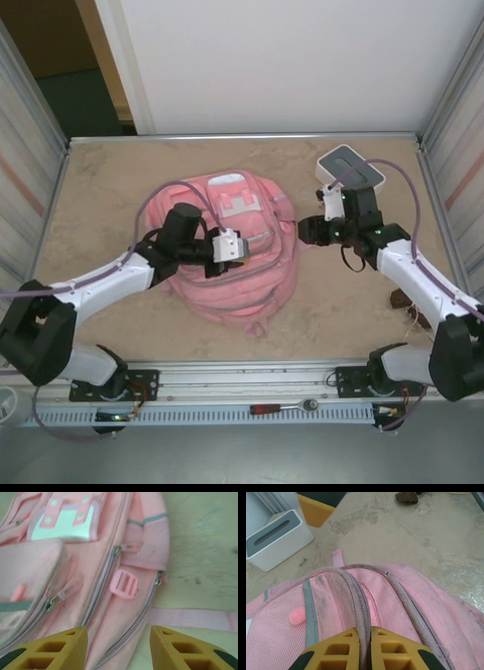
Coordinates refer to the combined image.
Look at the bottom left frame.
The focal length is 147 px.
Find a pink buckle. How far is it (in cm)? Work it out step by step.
Pixel: (125, 584)
Endpoints: (112, 578), (138, 592)
Size in the image = sqrt((138 - 112)^2 + (592 - 578)^2) = 30 px
Real size ≈ 3.8 cm
Distance = focal length * real size / size in the image = 147 * 3.8 / 30 = 18.6 cm
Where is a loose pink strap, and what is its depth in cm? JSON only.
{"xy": [189, 618], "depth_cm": 21.2}
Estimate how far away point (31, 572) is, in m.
0.162
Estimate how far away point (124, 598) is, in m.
0.181
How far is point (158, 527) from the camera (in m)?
0.213
